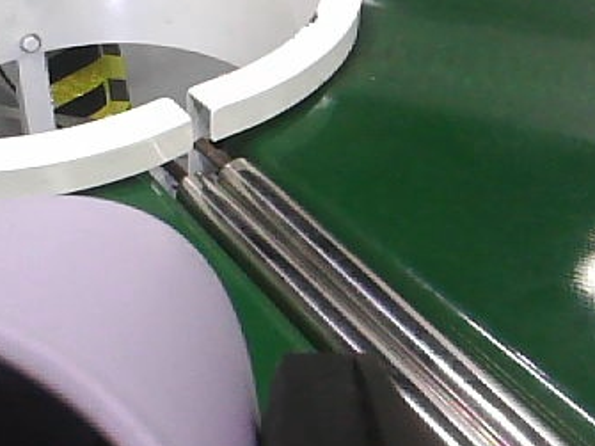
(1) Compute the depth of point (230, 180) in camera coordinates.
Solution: Approximately 0.687 meters
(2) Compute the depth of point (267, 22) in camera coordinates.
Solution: Approximately 1.046 meters
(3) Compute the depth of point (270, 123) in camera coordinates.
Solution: Approximately 0.745 meters
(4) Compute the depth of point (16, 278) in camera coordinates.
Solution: Approximately 0.095 meters
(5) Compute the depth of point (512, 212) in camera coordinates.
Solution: Approximately 0.674 meters
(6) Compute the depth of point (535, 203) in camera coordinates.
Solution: Approximately 0.683 meters
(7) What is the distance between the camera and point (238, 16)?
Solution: Approximately 1.087 meters
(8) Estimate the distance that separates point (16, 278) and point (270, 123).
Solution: Approximately 0.656 meters
